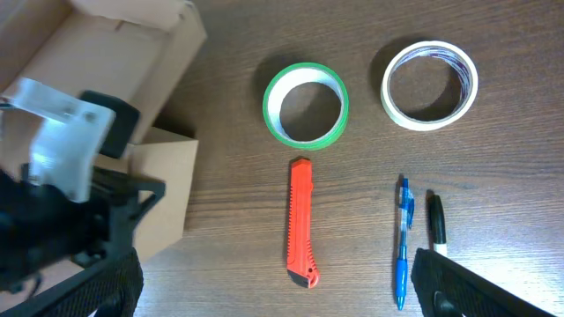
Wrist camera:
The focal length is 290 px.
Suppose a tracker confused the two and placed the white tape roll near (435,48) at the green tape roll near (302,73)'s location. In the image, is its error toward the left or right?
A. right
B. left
B.
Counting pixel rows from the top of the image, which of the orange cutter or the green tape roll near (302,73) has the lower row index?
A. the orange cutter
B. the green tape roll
B.
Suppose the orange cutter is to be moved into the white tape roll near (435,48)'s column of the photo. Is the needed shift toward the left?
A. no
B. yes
A.
